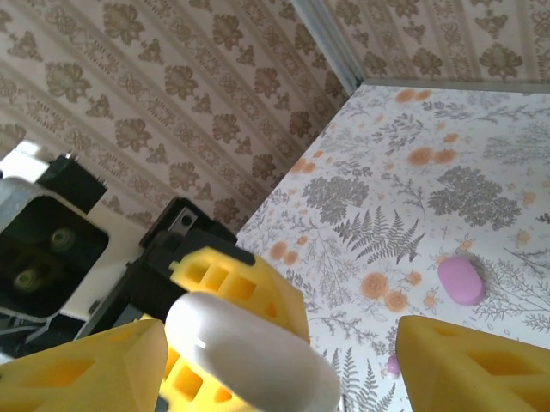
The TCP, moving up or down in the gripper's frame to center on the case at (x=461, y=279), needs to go 17 centimetres down.
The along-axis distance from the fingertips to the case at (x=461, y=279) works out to 25 centimetres.
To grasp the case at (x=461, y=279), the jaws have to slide right.
